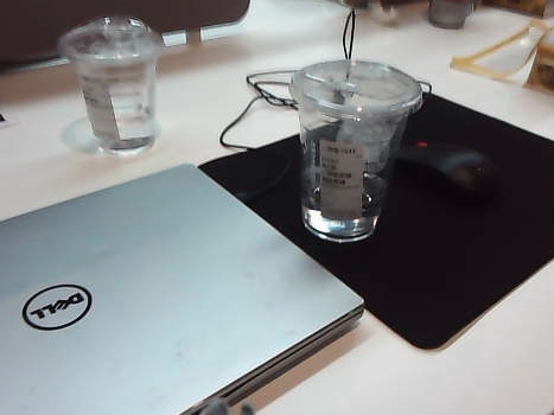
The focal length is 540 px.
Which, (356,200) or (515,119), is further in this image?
(515,119)

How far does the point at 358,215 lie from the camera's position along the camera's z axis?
16.64 inches

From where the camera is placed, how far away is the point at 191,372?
0.998ft

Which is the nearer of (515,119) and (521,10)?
(515,119)

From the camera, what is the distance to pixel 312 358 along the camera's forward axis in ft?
1.115

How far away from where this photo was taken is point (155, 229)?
0.413m

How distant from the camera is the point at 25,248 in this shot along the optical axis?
38.8 centimetres

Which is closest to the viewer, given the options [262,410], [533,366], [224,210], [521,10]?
[262,410]

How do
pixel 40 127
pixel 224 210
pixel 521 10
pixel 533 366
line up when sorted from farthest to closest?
pixel 521 10 > pixel 40 127 > pixel 224 210 > pixel 533 366

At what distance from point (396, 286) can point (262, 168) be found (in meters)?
0.193

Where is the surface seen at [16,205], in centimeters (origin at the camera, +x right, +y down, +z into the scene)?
(-22.4, -0.2, 46.9)

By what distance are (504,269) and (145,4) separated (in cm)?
60.4

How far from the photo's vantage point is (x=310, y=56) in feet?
2.714

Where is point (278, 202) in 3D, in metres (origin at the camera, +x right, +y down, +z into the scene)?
(0.001, -0.005, 0.482)

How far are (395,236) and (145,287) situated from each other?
8.17 inches

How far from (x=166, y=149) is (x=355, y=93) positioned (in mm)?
253

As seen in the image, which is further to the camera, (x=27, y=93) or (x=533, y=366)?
(x=27, y=93)

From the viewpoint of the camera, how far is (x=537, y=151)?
0.583 metres

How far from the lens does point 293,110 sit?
0.658m

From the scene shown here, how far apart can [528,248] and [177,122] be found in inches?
15.29

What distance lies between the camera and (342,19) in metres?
1.004

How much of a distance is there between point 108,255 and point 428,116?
1.396 feet

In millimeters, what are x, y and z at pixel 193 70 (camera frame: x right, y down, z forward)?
(-116, -192, 759)
